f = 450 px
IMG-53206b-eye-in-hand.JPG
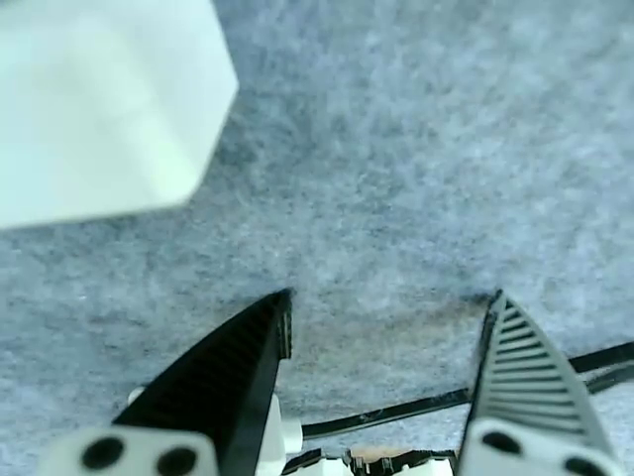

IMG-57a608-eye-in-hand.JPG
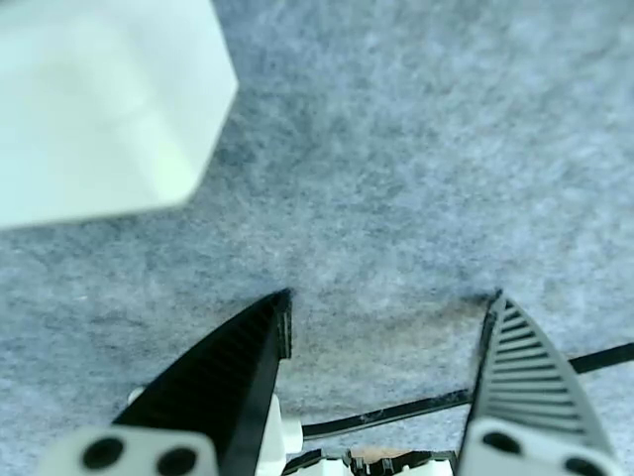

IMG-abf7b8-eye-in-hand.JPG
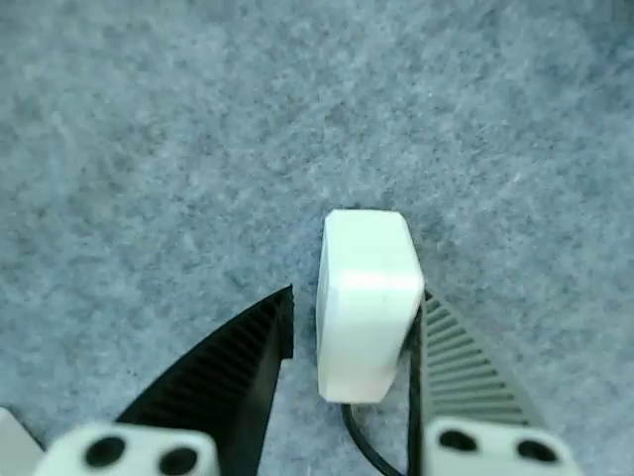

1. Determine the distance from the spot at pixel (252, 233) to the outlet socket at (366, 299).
1.6 inches.
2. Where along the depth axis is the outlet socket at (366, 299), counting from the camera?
4.1 inches.
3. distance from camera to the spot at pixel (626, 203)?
4.9 inches.
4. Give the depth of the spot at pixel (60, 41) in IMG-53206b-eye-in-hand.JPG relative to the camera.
1.4 inches.
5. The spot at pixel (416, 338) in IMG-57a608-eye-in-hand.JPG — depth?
5.3 inches.
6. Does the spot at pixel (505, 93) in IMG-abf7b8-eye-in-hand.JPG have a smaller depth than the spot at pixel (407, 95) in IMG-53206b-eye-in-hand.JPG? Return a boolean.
False
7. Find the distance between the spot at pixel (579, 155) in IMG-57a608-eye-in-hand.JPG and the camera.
3.4 inches.
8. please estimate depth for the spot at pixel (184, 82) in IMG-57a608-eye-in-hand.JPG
1.9 inches.
